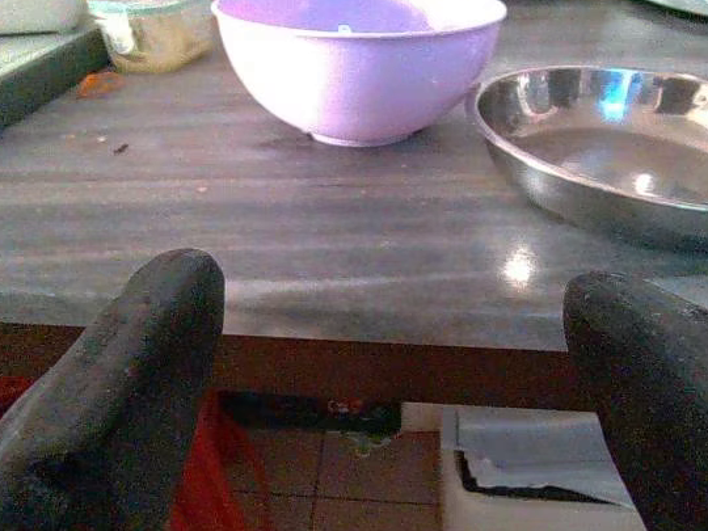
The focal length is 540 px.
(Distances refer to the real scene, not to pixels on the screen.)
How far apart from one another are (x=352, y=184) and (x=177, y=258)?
156mm

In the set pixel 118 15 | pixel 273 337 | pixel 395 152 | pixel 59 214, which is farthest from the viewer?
pixel 118 15

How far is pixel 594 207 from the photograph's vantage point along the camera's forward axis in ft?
0.613

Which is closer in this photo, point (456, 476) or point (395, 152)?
point (395, 152)

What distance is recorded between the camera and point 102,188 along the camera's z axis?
9.54 inches

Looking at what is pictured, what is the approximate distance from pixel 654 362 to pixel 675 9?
61.4 cm

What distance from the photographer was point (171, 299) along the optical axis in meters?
0.080

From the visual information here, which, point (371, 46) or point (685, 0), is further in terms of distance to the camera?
point (685, 0)

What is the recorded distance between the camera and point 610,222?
19.0cm

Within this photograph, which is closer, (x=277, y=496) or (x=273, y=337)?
(x=273, y=337)

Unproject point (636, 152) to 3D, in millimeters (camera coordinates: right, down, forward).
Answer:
(137, -55, 254)

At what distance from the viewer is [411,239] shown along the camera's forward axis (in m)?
0.208

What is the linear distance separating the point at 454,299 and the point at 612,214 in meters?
0.064

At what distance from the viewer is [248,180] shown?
0.809 ft

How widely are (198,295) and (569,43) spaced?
44.7 centimetres

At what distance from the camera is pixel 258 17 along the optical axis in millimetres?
282

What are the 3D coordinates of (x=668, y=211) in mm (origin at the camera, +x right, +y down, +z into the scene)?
(103, -18, 172)

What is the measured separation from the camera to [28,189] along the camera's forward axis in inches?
9.52

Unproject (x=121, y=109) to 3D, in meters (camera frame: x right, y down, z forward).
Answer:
(-0.139, -0.093, 0.317)

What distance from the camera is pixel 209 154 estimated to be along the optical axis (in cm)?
26.8

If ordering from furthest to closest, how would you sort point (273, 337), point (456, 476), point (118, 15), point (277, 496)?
1. point (277, 496)
2. point (456, 476)
3. point (118, 15)
4. point (273, 337)

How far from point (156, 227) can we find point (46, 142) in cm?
11.7

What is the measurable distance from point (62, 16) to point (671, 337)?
0.426 m
